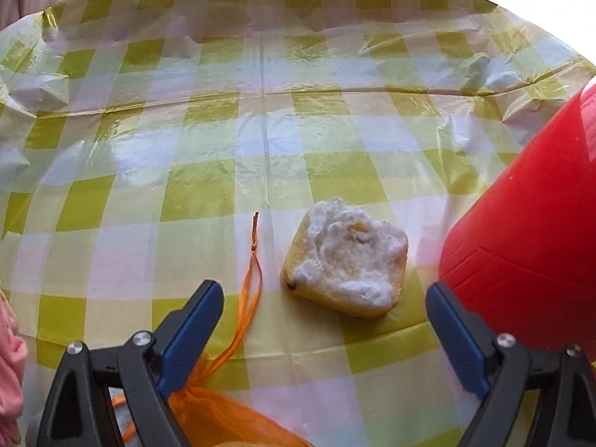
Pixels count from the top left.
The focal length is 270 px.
Measured side to side, is the yellow sponge larger than 0.03 m?
a: Yes
b: No
a
Between the yellow sponge and the round table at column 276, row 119, what's closest to the camera?
a: the yellow sponge
b: the round table
a
